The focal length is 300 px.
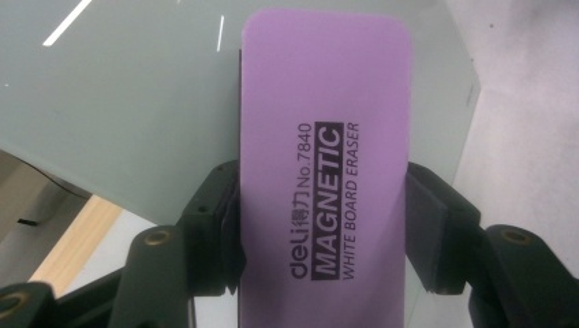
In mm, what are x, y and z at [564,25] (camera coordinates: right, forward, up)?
(238, 256, 120)

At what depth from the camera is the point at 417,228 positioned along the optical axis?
0.265 feet

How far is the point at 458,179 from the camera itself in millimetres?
222

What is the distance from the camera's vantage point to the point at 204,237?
0.069m

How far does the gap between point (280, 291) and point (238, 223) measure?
0.90 inches

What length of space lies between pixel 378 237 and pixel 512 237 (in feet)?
0.104

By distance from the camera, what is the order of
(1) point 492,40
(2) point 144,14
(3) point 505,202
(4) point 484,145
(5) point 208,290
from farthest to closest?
(1) point 492,40, (4) point 484,145, (3) point 505,202, (2) point 144,14, (5) point 208,290

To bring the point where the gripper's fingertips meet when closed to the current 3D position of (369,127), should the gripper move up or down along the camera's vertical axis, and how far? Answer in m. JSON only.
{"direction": "up", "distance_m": 0.018}

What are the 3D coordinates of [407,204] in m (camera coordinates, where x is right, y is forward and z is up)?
(0.034, 0.086, -0.012)

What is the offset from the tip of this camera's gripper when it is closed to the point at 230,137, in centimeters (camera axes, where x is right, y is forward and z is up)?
(-3.3, 0.6, 1.8)

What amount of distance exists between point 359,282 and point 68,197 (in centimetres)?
180.8

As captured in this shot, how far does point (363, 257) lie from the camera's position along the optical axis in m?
0.085

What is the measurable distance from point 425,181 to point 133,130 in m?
0.094

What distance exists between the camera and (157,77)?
105 mm

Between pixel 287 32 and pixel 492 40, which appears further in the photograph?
pixel 492 40

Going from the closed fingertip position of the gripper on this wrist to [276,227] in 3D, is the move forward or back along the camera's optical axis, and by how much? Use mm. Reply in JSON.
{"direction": "back", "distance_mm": 30}

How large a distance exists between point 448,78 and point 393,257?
6.79 inches

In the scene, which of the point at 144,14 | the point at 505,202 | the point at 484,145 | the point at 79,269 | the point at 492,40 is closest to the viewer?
the point at 144,14

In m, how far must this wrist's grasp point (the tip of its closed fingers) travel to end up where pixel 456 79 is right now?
0.171

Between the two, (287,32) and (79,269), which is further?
(79,269)

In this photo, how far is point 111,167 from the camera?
0.097 metres

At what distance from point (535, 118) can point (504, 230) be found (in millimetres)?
217

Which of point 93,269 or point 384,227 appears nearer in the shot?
point 384,227

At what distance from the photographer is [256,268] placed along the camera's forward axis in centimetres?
8.3

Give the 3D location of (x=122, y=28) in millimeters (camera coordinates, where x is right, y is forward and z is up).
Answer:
(-55, 97, 45)

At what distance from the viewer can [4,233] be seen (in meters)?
1.046

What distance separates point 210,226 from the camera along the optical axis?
68 mm
